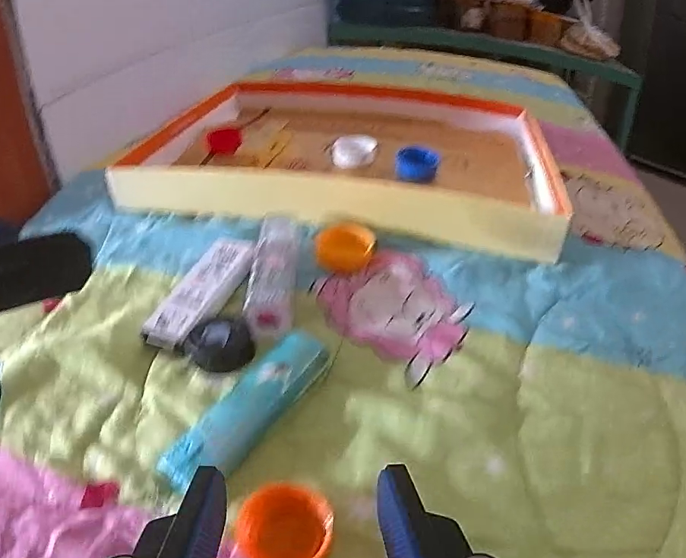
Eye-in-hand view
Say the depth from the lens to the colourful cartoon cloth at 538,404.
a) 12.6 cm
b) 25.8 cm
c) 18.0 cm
c)
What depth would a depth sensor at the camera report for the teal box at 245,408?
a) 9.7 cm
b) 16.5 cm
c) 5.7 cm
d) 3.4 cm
b)
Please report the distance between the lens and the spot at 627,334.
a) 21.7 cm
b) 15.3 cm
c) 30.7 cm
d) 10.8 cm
a)
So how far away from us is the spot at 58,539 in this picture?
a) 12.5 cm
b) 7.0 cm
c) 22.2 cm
a)
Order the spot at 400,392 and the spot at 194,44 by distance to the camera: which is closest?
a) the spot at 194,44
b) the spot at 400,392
b)
